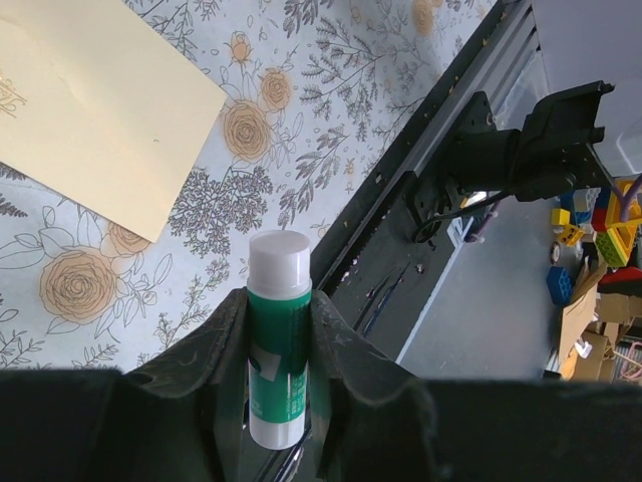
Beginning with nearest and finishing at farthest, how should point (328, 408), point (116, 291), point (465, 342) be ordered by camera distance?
point (328, 408)
point (116, 291)
point (465, 342)

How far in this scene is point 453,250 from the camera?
1.664 feet

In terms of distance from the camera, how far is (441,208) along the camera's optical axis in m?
0.464

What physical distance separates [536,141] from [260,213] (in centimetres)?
26.2

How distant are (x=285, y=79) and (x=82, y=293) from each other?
0.668 ft

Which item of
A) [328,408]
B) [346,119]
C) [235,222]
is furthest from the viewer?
[346,119]

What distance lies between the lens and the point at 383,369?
8.1 centimetres

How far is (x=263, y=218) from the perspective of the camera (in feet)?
1.018

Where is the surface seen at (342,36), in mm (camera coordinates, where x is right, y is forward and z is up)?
(17, 362, 170)

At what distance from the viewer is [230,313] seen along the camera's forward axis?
11.5 cm

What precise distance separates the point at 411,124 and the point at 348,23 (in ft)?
0.397

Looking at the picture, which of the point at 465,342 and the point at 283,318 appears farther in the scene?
the point at 465,342

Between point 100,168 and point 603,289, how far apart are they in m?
1.025

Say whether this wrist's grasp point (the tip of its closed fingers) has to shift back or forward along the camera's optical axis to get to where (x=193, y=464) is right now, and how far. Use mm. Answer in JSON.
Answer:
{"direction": "back", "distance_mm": 89}

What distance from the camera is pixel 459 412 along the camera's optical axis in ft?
0.109

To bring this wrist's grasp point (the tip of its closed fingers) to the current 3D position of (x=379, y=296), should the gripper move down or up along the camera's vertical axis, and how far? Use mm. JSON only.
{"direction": "down", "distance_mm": 32}

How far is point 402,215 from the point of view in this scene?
0.433 meters

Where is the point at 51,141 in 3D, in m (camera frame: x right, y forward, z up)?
(-0.136, 0.206, 0.051)

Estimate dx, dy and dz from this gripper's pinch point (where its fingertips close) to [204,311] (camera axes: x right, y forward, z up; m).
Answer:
(-0.062, 0.130, -0.026)

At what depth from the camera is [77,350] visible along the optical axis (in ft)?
0.729

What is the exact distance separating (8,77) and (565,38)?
2.330 ft

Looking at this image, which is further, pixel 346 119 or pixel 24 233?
pixel 346 119

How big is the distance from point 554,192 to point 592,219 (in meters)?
0.498

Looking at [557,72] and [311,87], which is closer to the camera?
[311,87]

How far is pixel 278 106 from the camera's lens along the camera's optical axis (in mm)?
316

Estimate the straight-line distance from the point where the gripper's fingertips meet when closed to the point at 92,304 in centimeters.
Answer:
13.7

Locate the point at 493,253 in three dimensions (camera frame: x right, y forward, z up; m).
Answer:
(0.225, 0.587, -0.017)
